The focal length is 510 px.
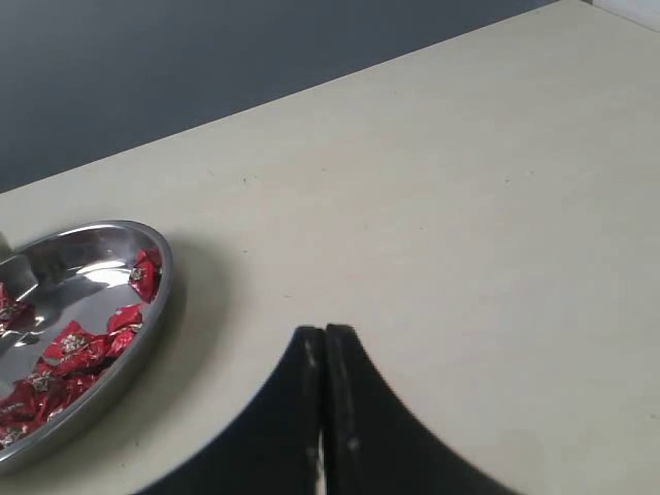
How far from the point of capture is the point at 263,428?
0.074 m

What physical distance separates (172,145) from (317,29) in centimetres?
27.9

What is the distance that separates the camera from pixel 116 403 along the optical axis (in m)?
0.341

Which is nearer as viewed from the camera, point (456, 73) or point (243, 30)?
point (456, 73)

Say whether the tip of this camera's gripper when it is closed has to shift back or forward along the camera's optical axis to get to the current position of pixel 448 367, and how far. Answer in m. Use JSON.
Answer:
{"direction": "forward", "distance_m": 0.168}

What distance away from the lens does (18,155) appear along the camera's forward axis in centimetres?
76.5

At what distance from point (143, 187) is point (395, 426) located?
21.50 inches

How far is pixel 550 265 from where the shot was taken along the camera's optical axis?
1.054 feet

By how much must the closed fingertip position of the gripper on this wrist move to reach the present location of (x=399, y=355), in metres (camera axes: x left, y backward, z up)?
(-0.043, -0.183, -0.045)

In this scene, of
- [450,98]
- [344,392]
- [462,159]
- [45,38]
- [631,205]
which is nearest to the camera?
[344,392]

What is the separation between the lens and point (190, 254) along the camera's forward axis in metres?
0.447

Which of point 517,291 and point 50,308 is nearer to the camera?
point 517,291

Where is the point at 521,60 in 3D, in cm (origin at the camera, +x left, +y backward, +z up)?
(-20.2, -53.7, 17.4)

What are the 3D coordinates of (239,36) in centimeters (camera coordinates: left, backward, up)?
(12.6, -72.8, 27.0)

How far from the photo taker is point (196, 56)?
73.2 centimetres

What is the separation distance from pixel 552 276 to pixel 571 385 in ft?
0.244

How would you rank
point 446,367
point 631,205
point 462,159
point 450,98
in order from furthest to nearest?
point 450,98 → point 462,159 → point 631,205 → point 446,367

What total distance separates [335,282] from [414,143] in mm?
177

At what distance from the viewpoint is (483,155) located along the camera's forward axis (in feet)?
1.413

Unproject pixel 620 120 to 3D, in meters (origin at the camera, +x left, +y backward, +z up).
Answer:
(-0.234, -0.412, 0.085)

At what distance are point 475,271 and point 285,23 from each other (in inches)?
20.94

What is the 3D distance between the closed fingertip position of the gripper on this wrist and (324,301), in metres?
0.236

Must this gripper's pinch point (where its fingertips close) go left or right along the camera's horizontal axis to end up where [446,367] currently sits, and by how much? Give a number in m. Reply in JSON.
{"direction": "right", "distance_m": 0.067}

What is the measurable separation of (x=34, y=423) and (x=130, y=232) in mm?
167

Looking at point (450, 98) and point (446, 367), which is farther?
point (450, 98)

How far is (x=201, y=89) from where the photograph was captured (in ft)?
2.498

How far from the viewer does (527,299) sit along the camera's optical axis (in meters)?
0.307
